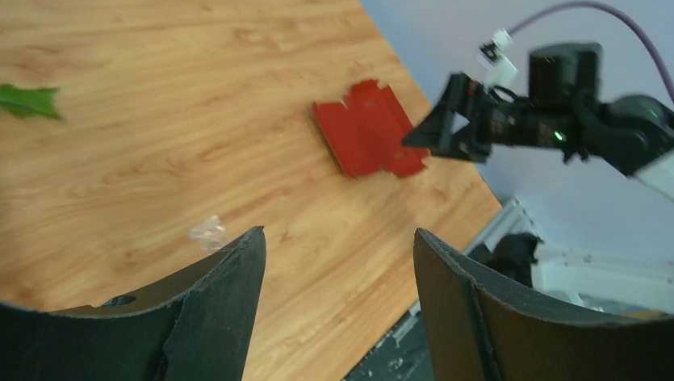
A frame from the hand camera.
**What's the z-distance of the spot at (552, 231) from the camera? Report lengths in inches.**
31.9 in

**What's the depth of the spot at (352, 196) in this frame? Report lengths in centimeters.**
59.8 cm

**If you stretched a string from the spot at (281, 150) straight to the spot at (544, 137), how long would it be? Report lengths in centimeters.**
37.0 cm

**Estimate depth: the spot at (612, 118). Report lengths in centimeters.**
35.5 cm

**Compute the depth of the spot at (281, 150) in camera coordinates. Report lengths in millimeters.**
564 mm

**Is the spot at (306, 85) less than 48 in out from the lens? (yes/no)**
yes

